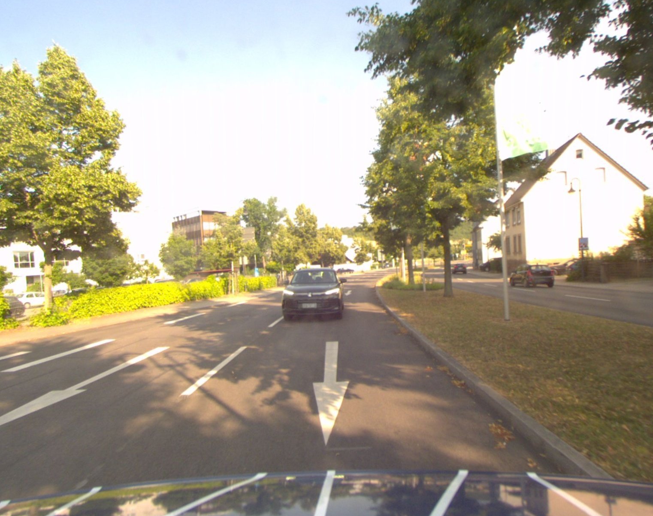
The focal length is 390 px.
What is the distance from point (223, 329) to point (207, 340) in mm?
1731

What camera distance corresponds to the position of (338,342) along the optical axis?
877 cm

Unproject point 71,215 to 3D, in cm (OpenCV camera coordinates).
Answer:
(-707, -115, 1102)

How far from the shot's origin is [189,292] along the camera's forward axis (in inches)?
821

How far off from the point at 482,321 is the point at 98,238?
41.2ft

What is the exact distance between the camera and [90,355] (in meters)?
8.39

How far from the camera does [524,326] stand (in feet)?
30.2

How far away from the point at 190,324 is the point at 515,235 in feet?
118

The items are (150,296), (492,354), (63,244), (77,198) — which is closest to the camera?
(492,354)

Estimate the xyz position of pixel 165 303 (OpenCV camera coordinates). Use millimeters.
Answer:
(-7755, 2251, 18951)

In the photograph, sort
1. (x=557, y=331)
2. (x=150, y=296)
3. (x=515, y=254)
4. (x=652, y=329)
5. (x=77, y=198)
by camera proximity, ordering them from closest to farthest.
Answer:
(x=557, y=331) → (x=652, y=329) → (x=77, y=198) → (x=150, y=296) → (x=515, y=254)

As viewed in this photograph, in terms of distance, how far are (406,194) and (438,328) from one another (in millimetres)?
5516

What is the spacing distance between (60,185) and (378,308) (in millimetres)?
11358

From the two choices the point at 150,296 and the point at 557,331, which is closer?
the point at 557,331

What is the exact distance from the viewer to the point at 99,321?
1432 centimetres

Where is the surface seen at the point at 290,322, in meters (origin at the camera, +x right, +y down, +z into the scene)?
(-1.11, 2.00, 12.04)

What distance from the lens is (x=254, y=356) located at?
774 centimetres

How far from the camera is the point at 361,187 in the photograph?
16.6m

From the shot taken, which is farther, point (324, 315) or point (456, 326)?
point (324, 315)

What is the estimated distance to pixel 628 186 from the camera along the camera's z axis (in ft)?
111

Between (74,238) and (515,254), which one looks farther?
(515,254)

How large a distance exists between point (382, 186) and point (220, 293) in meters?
13.4

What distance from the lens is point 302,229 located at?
47.2 meters
